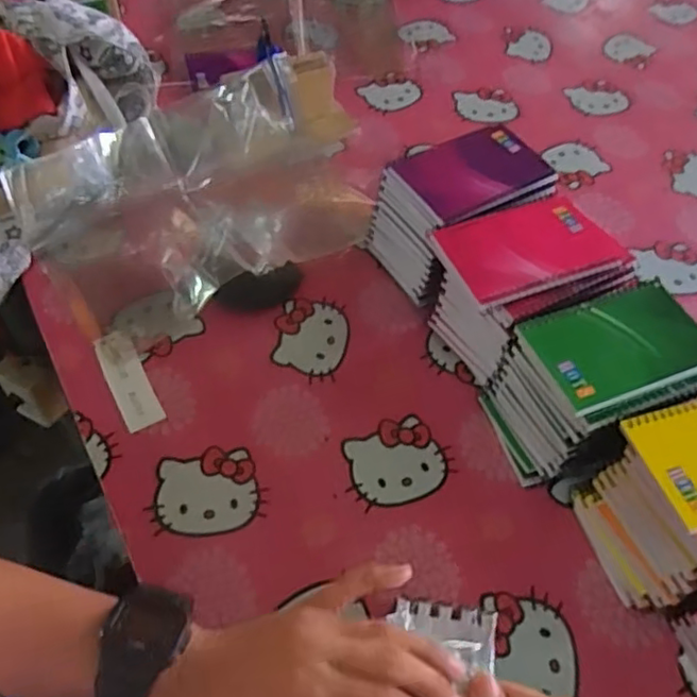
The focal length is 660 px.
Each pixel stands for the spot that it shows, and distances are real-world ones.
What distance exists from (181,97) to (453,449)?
49.0 centimetres

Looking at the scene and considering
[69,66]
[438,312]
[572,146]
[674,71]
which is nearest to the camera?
[438,312]

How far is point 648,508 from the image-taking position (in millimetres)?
449

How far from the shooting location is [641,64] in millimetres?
922

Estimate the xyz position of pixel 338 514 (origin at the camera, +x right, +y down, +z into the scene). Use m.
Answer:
(-0.008, 0.130, 0.516)

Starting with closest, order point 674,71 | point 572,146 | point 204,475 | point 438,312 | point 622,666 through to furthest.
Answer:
1. point 622,666
2. point 204,475
3. point 438,312
4. point 572,146
5. point 674,71

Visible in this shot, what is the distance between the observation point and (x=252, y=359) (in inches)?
23.46

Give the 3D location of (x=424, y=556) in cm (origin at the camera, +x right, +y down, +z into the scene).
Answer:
(5.7, 15.7, 49.9)

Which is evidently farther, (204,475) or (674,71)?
(674,71)

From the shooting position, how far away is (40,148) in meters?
0.654

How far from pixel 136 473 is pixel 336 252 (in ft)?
0.941

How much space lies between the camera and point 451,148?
23.80 inches

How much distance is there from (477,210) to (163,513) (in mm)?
354

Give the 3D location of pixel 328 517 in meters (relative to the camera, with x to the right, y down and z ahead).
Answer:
(-0.015, 0.132, 0.513)

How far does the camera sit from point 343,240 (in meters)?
0.672

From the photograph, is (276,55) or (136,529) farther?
(276,55)

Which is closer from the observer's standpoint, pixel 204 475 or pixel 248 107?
pixel 204 475

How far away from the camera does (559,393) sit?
0.469 m

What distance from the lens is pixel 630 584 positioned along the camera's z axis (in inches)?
18.82

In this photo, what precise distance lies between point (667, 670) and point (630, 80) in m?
0.753

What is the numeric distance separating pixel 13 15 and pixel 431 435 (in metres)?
0.579

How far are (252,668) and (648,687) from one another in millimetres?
300

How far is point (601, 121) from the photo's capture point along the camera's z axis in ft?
2.747
